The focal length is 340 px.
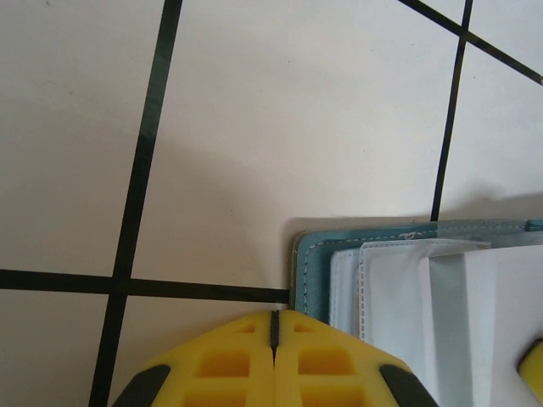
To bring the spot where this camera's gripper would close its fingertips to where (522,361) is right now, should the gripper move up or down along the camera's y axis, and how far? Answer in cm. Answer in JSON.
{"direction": "down", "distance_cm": 2.9}

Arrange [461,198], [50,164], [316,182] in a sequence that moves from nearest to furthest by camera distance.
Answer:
[50,164] < [316,182] < [461,198]

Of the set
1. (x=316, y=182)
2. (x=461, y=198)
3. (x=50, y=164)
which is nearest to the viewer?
(x=50, y=164)

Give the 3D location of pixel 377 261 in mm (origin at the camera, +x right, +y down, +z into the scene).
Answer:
(31, 16, 98)

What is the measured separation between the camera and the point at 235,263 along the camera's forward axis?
89 mm

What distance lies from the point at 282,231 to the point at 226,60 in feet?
0.156

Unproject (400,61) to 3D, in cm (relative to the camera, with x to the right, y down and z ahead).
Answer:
(4.3, -4.8, 11.0)

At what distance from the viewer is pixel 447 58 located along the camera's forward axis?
0.392 ft

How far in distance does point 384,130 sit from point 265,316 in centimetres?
6.9

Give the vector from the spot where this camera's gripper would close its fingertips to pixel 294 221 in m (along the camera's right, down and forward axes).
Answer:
(0.006, -0.030, 0.002)

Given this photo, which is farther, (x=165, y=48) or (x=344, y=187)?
(x=344, y=187)

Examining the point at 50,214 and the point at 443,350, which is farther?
the point at 443,350

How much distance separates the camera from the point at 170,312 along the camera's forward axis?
0.270ft

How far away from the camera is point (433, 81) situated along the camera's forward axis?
117mm

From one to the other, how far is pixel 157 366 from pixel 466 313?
96 mm

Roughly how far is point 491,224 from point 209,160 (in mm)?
111

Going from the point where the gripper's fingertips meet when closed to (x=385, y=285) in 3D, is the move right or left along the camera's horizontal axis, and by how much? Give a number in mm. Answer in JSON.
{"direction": "right", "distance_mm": 33}

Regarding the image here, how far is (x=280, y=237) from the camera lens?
0.309 ft

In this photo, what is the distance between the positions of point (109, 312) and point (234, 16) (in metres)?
0.078

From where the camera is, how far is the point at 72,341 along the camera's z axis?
7.3 cm

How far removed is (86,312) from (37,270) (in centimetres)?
1.4

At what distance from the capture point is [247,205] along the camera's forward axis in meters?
0.089

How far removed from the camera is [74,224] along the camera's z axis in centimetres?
7.2

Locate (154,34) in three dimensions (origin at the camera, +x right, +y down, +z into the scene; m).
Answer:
(-0.027, -0.040, 0.077)

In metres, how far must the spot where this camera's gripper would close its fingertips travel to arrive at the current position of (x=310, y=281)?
0.016

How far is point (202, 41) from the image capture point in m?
0.082

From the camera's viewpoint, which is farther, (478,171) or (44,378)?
(478,171)
